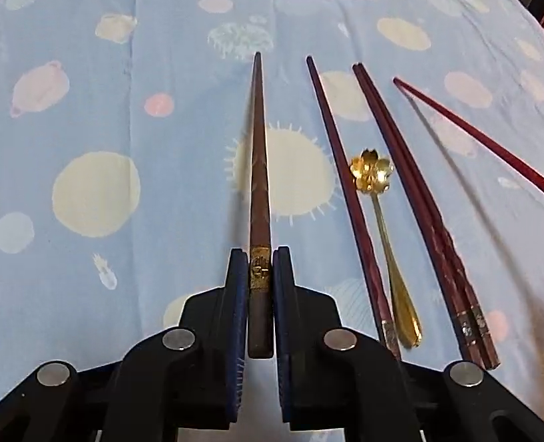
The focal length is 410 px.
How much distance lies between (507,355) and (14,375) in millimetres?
257

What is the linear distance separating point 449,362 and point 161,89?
24.0 centimetres

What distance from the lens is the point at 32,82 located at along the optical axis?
23.5cm

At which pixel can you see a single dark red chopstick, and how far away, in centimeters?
[345,188], 23.8 centimeters

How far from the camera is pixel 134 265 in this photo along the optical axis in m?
0.194

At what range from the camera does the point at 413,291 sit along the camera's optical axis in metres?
0.214

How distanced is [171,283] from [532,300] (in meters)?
0.218

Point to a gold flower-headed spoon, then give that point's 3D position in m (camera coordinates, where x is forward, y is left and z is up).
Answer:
[384, 234], at (0.229, -0.064, -0.009)

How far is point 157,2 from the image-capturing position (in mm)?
297

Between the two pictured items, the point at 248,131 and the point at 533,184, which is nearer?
the point at 248,131

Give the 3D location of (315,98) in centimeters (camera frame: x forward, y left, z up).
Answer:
(27.2, -3.1, 8.3)

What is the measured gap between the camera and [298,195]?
0.232 m

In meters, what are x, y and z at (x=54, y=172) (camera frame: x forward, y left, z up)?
(0.208, 0.123, 0.024)

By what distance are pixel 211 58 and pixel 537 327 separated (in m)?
0.288

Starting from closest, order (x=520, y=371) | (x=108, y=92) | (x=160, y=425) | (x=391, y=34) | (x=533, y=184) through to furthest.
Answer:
(x=160, y=425), (x=520, y=371), (x=108, y=92), (x=533, y=184), (x=391, y=34)

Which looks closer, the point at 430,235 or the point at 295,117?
the point at 430,235

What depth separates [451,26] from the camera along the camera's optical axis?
365mm

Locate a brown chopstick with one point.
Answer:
(257,160)

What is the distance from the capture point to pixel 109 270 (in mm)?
190

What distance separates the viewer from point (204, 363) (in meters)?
0.076

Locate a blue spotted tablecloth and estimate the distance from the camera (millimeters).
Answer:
(25, 133), 216 millimeters
